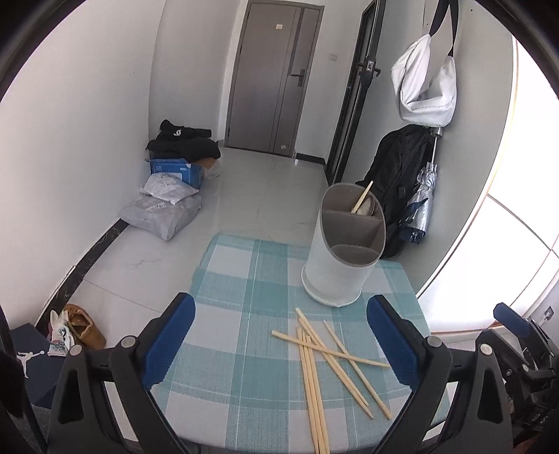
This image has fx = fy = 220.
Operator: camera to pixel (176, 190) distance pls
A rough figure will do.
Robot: 1087 mm
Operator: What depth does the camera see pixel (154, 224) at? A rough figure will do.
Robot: 935 mm
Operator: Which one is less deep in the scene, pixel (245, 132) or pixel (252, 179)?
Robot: pixel (252, 179)
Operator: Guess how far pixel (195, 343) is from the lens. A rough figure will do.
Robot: 251 mm
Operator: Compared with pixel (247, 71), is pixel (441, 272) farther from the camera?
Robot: no
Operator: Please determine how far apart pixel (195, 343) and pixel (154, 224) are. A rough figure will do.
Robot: 873 mm
